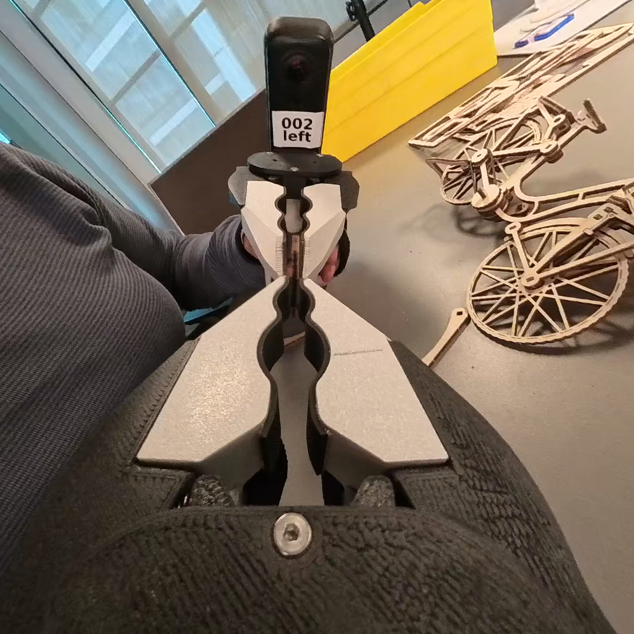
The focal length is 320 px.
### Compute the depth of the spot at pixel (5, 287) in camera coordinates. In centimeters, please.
Around 21.8 centimeters.

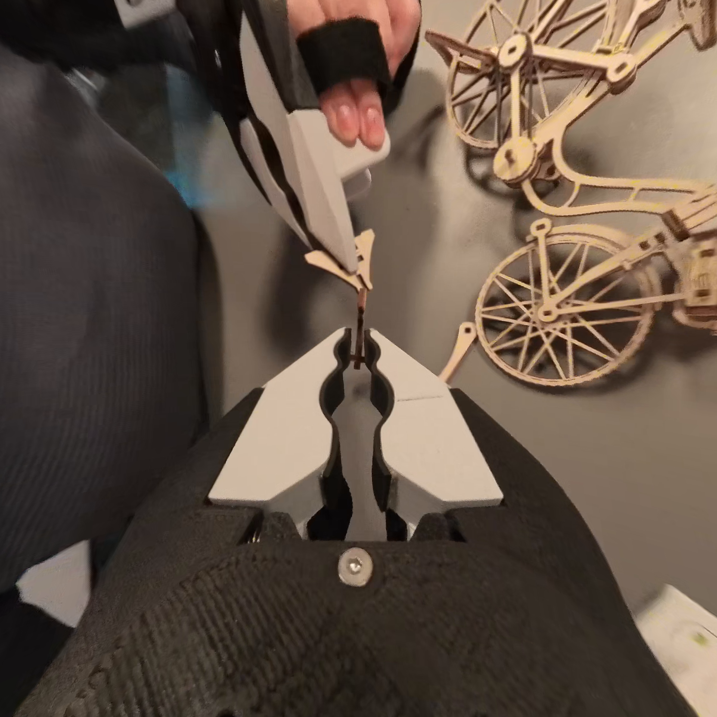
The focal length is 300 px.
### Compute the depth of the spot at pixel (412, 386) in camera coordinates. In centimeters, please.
Around 9.7 centimeters.

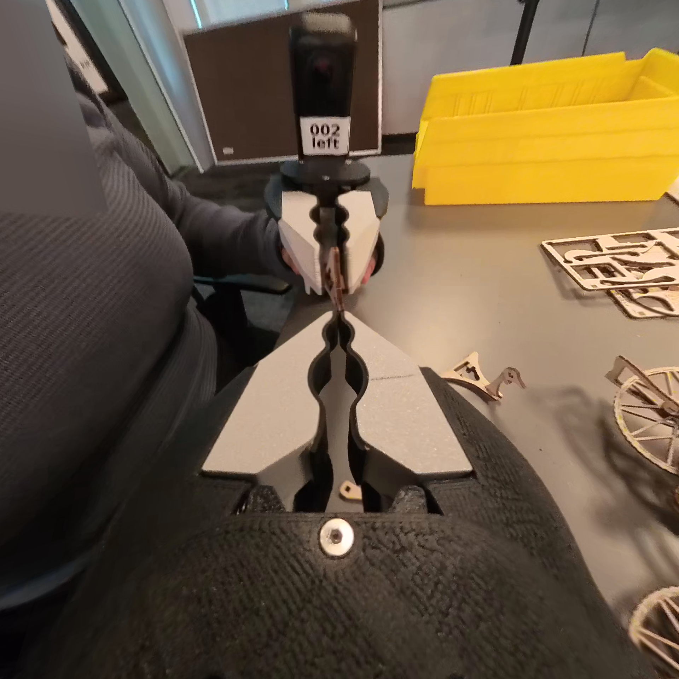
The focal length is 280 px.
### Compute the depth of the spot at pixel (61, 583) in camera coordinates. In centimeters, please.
Around 21.6 centimeters.

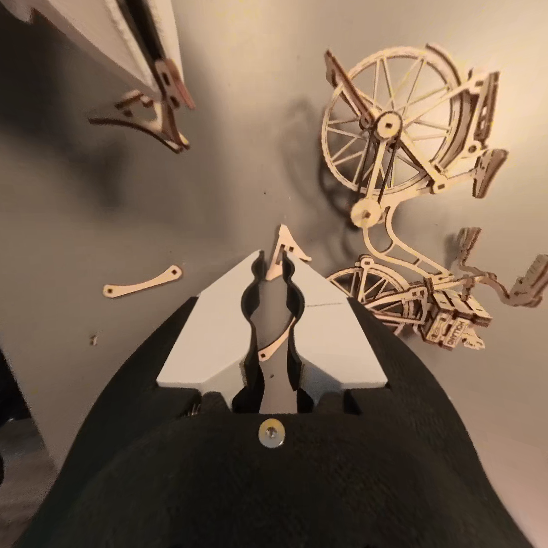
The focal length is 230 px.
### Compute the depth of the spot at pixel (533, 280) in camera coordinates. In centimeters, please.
Around 10.8 centimeters.

